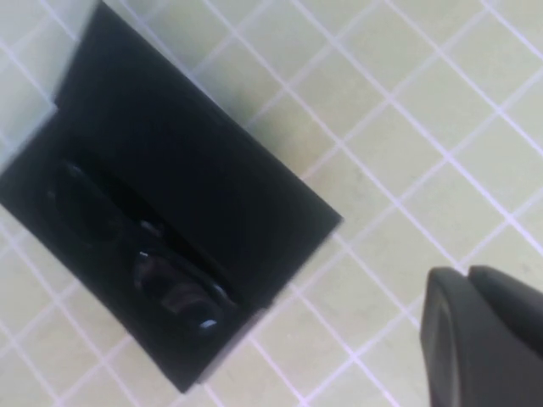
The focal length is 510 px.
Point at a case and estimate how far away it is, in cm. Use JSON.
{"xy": [196, 178], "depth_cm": 27.3}
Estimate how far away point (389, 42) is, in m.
0.335
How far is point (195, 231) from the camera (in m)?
0.279
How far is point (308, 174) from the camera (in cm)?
33.0
